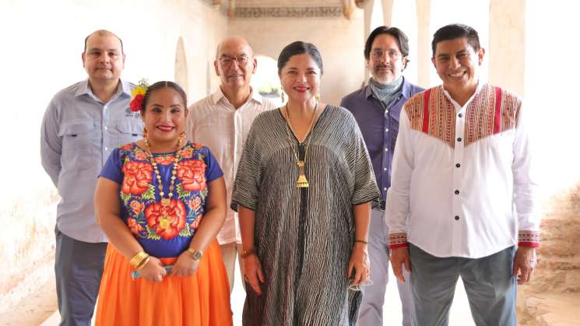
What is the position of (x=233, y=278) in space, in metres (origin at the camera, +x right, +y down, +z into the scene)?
(-0.33, 0.67, 3.28)

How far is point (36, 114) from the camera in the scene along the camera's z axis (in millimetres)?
5043

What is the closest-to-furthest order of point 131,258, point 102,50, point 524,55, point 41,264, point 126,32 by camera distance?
point 131,258 → point 102,50 → point 524,55 → point 41,264 → point 126,32

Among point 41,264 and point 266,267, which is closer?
point 266,267

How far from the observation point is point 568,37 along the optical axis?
4.21 m

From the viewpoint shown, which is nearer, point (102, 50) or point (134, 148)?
point (134, 148)

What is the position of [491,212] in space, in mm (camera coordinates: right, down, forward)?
(854, 211, 2375)

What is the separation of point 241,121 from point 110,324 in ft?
4.11

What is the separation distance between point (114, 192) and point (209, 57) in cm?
1202

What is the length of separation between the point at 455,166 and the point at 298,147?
2.20ft

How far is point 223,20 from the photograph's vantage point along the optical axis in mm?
15734

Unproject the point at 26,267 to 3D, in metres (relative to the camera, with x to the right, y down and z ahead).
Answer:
(-2.24, 0.88, 4.75)

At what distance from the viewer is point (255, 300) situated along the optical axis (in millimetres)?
2510

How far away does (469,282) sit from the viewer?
2.44m

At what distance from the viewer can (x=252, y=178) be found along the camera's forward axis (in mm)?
2469

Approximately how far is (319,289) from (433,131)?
0.84 meters

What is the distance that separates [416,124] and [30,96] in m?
3.79

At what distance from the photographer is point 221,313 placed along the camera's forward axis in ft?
8.20

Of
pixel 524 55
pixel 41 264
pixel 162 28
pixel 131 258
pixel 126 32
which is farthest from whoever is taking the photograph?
pixel 162 28

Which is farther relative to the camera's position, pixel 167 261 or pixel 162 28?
pixel 162 28

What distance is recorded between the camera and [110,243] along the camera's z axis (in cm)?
253

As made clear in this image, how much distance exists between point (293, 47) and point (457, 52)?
0.70 meters

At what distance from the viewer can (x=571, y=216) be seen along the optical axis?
432cm
